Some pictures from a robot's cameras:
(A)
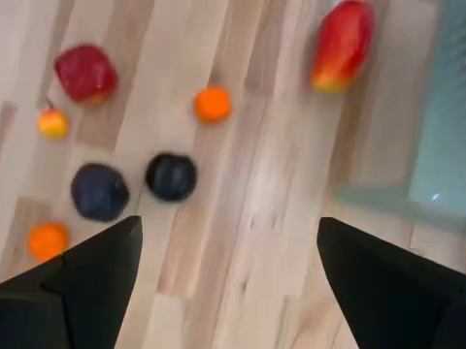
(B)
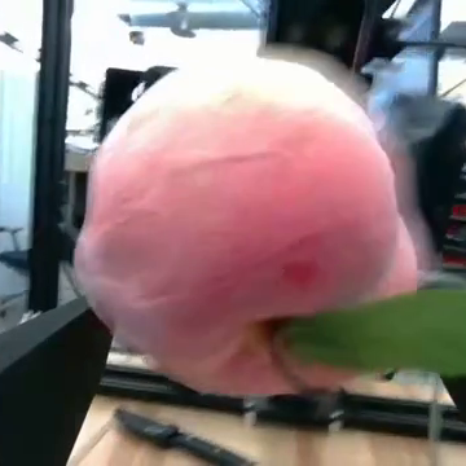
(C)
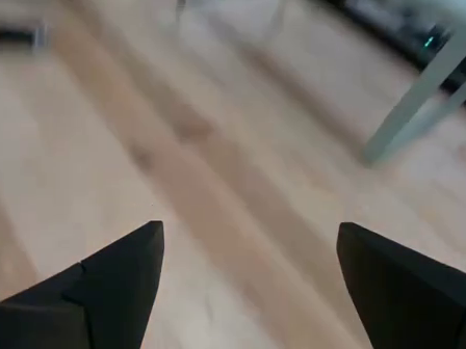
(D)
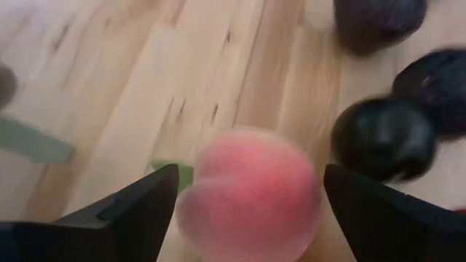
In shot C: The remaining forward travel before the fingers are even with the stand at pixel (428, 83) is 160mm.
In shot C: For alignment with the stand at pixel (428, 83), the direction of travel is right.
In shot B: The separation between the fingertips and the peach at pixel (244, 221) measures 44mm.
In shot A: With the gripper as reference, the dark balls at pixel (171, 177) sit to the left.
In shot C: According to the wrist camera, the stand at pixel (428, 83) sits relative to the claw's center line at 35mm up.
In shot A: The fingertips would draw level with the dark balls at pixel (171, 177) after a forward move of 213mm.
